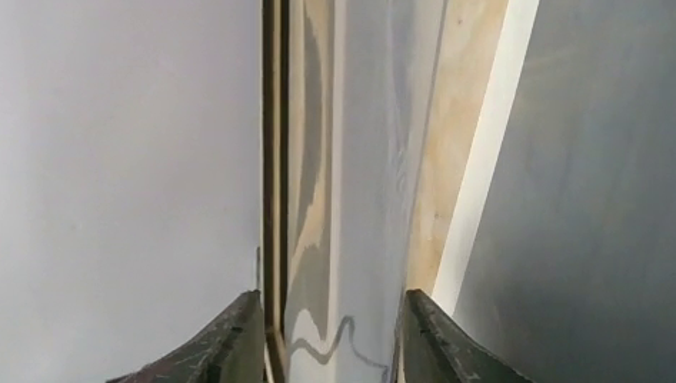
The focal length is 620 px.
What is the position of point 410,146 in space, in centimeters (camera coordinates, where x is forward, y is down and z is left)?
(18.6, -1.3, -2.2)

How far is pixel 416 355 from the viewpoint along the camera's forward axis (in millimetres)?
116

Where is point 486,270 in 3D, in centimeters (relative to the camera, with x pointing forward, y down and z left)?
(13.4, 1.7, -3.2)

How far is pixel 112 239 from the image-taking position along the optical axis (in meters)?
0.798

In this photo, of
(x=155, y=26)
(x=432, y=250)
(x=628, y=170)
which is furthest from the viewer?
(x=155, y=26)

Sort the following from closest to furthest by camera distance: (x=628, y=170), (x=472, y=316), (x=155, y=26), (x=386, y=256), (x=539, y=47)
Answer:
(x=628, y=170), (x=539, y=47), (x=472, y=316), (x=386, y=256), (x=155, y=26)

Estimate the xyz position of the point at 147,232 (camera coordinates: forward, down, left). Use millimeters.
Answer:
(805, 53, 246)

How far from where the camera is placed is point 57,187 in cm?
76.7

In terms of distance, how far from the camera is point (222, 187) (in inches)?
31.73

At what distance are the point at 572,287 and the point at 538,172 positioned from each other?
0.90 inches

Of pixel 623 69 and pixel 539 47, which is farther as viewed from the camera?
pixel 539 47

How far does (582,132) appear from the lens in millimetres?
98

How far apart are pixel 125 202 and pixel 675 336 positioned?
0.777 meters

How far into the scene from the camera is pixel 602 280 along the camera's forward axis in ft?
0.302

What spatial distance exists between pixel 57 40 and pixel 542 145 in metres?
0.729

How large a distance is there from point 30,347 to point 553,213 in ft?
2.837

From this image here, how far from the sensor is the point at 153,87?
756 mm

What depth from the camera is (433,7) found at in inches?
6.58

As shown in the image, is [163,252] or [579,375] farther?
[163,252]

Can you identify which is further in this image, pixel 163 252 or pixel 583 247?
pixel 163 252

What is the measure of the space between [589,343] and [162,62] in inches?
28.43

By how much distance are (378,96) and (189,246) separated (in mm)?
659

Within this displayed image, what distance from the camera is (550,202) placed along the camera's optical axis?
10.7 cm
